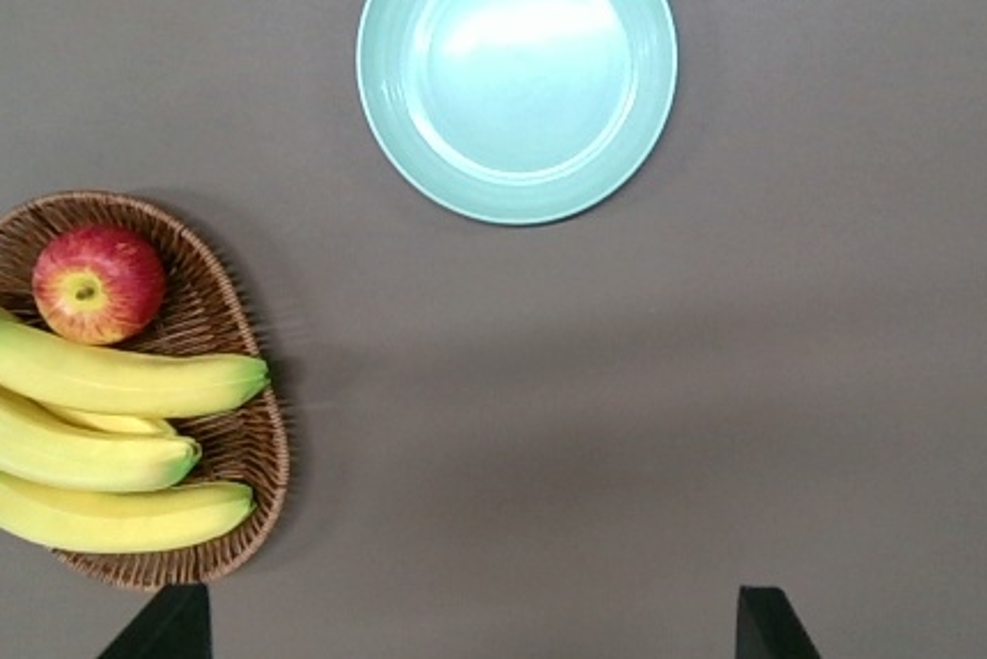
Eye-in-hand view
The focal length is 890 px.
Prompt: In the gripper's camera frame: up or down to point at the pale mint-green plate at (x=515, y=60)?
Response: up

Prompt: Where along the depth axis is the pale mint-green plate, counting from the camera, in cm?
Response: around 56.0 cm

